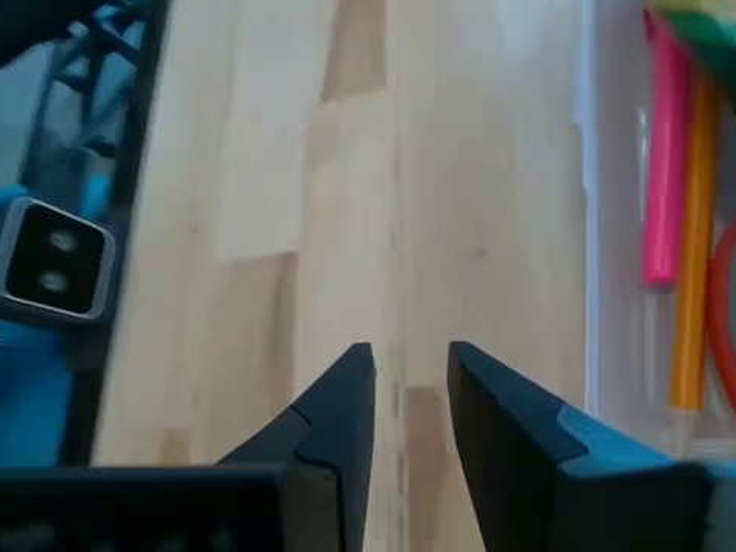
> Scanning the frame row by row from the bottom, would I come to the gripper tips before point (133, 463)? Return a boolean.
False
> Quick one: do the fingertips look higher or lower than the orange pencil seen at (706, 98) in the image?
Lower
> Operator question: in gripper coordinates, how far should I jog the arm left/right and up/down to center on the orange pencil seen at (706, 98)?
Right: 0.094 m, up: 0.054 m
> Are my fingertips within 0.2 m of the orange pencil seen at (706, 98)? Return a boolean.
True
